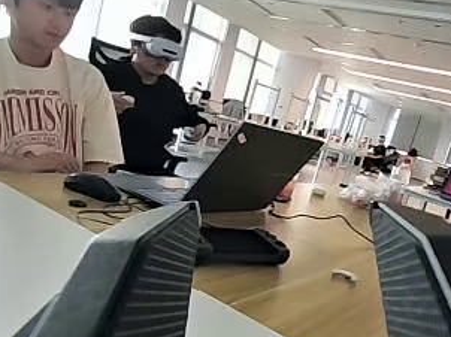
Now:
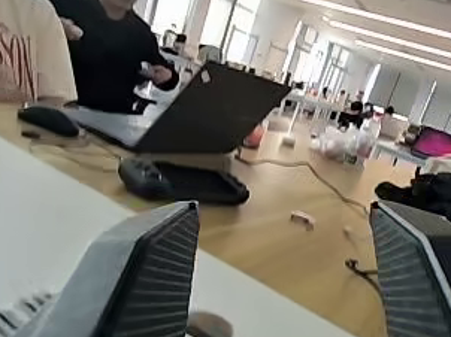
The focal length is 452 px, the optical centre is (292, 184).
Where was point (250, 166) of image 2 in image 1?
[283, 220]
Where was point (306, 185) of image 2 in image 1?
[343, 239]
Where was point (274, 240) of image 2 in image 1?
[318, 302]
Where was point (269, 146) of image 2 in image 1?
[300, 198]
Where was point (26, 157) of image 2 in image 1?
[73, 226]
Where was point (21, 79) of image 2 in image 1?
[62, 147]
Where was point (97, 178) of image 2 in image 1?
hidden
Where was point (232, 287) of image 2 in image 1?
out of view
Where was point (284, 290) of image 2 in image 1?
out of view
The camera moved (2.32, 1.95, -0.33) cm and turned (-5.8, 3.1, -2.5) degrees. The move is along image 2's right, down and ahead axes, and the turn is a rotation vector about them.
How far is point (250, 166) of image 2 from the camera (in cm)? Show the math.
In image 1: (283, 220)
Lens distortion: small
With the camera's turn undone = (283, 220) rotated by (5.8, -3.1, 2.5) degrees = (258, 173)
Shift in x = 258 - 250 = 8 px, too small to triangulate
Depth ≈ 101.1 cm
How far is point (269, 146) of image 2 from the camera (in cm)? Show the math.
In image 1: (300, 198)
Lens distortion: small
With the camera's turn undone = (300, 198) rotated by (5.8, -3.1, 2.5) degrees = (276, 152)
Shift in x = 276 - 269 = 7 px, too small to triangulate
Depth ≈ 131.0 cm
